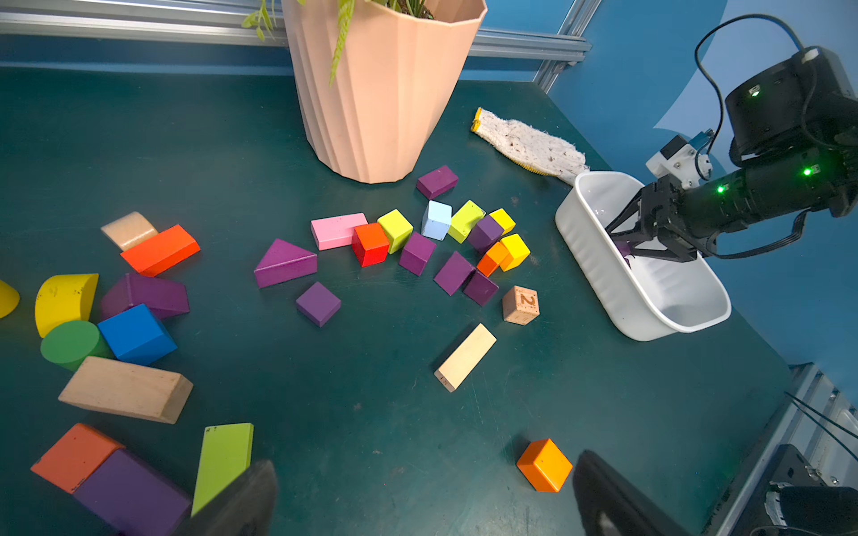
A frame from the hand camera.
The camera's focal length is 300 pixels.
Poking the triangular purple wedge at (283, 264) so it moves away from the image's vertical centre line: left or right side?
right
Which one, the small orange cube at (544, 465) or the small purple cube at (318, 303), is not the leftmost of the two?
the small orange cube
If someone said the small orange cube at (544, 465) is to the right of the ribbed peach flowerpot at (381, 93) in this photo, would they be right?
yes
If you slide a sheet of paper down over the printed photo from its top edge, which of the small orange cube at (544, 465) or the triangular purple wedge at (283, 264) gets hidden first?
the triangular purple wedge
